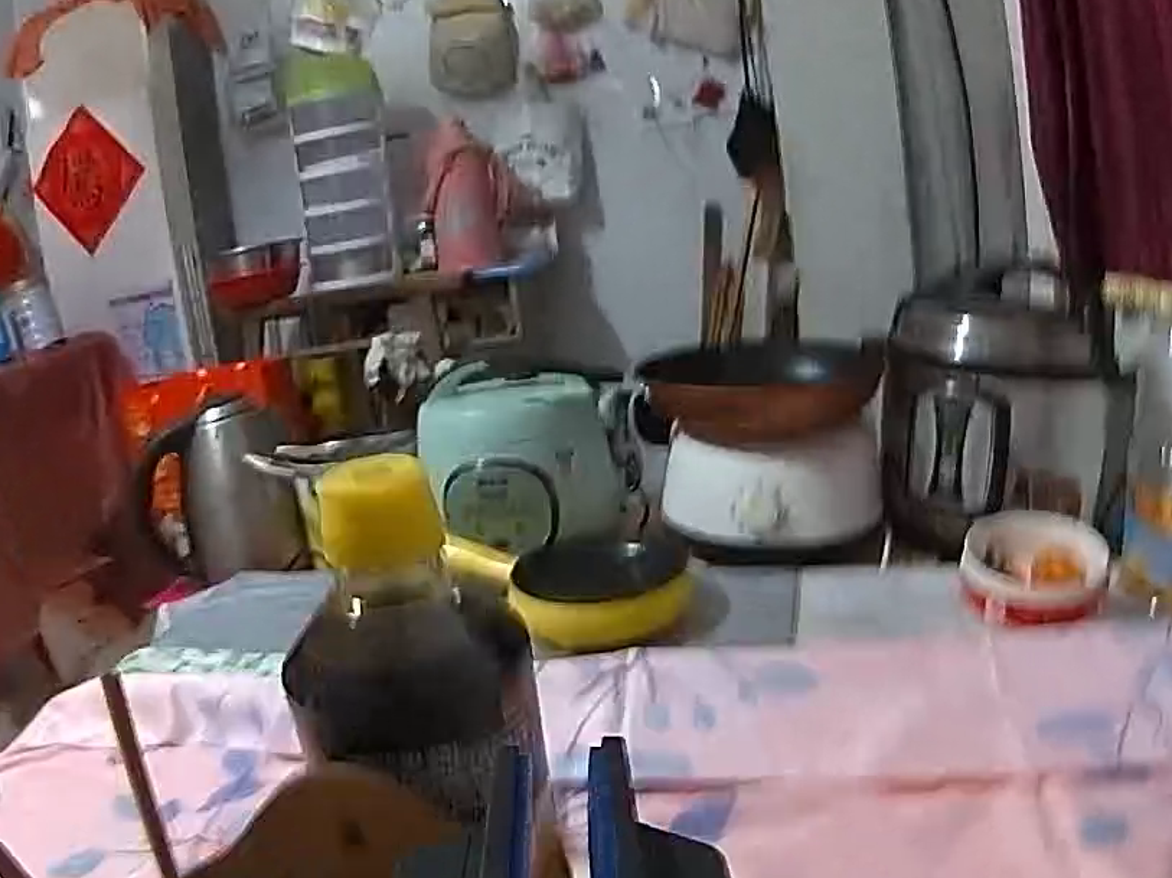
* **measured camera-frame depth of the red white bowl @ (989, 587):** 588 millimeters
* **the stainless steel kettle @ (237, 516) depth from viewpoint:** 985 millimeters
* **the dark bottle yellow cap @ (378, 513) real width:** 32 millimeters
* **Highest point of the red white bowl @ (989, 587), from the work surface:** 47 millimeters
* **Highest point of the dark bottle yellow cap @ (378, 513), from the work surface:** 261 millimeters
